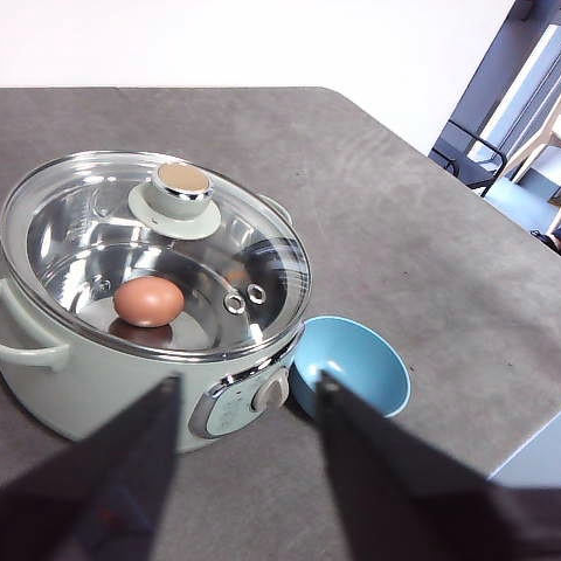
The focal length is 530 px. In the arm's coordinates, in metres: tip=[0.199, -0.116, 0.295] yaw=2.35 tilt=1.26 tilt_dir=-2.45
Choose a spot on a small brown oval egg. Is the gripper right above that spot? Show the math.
Small brown oval egg: pixel (149, 299)
Spot straight below the gripper: below the image
Error right in the image ≈ -0.030 m
Error up in the image ≈ 0.259 m
Image right, in the arm's axes = (cos(yaw), sin(yaw)) = (cos(2.35), sin(2.35)) = (-0.703, 0.711)
Image up, in the arm's axes = (-sin(yaw), cos(yaw)) = (-0.711, -0.703)
Move = error right * image right + error up * image up = -0.030 * (-0.703, 0.711) + 0.259 * (-0.711, -0.703) = (-0.163, -0.203) m
Goal = tip + move = (0.199, -0.116) + (-0.163, -0.203) = (0.036, -0.319) m
Length of the move = sqrt((-0.163)^2 + (-0.203)^2) = 0.260 m
Lined up (within 0.02 m)? 0.260 >= 0.02, so no
